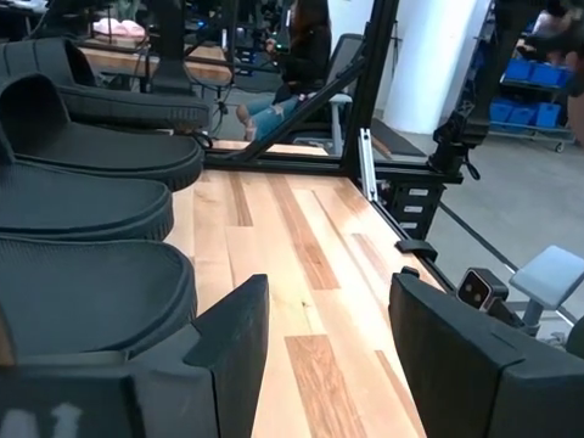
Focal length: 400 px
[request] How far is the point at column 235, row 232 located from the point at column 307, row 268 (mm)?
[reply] 124 millimeters.
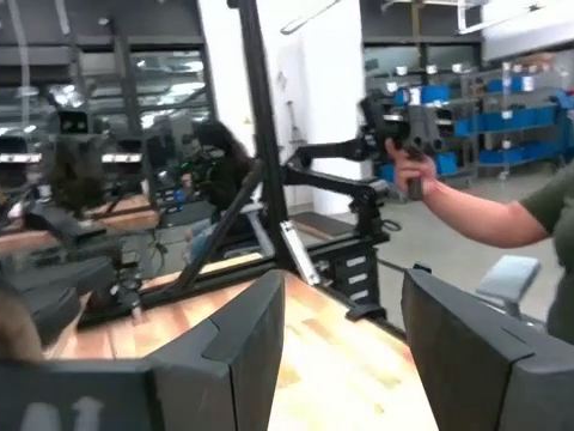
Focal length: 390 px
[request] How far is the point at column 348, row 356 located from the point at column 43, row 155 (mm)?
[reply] 484 millimeters.
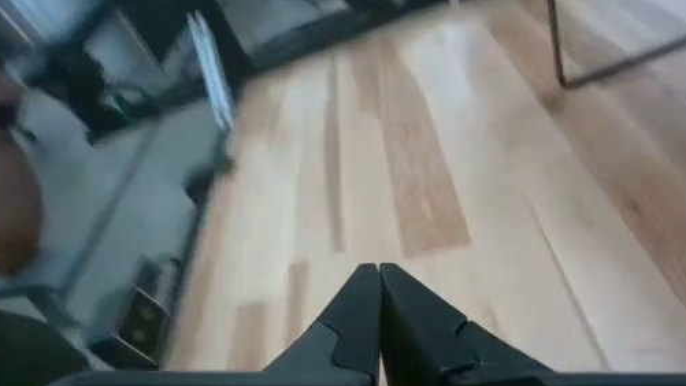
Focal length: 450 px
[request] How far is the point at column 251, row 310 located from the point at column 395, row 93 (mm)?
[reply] 264 millimeters.
